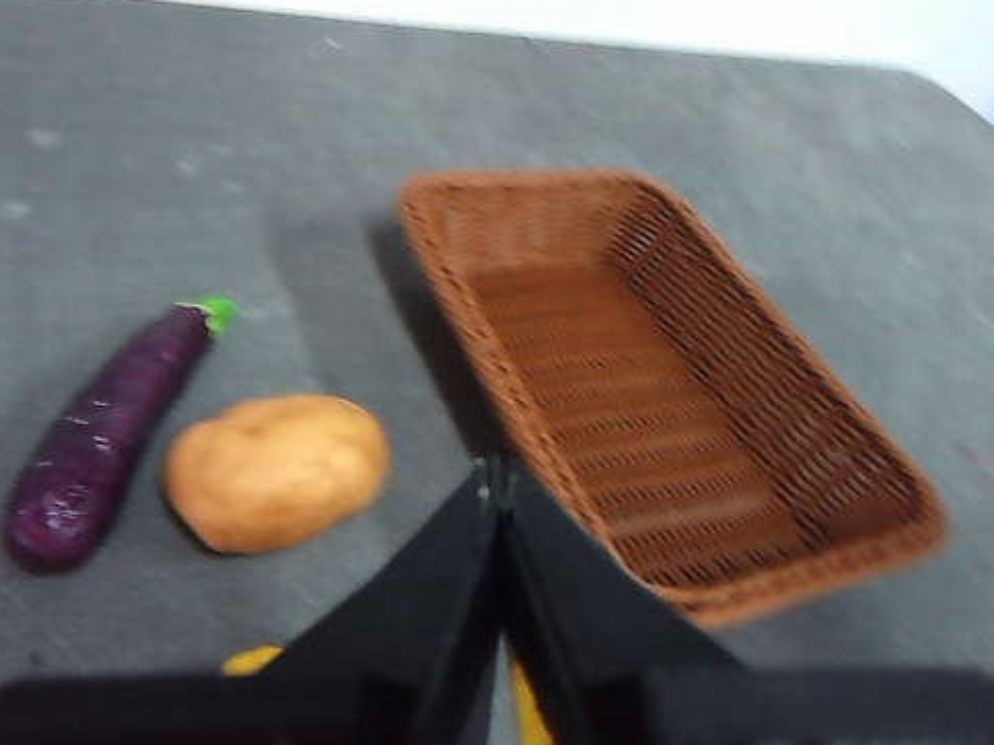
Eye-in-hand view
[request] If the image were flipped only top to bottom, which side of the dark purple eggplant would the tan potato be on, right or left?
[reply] Right
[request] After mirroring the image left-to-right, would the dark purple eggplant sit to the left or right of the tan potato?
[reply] Right
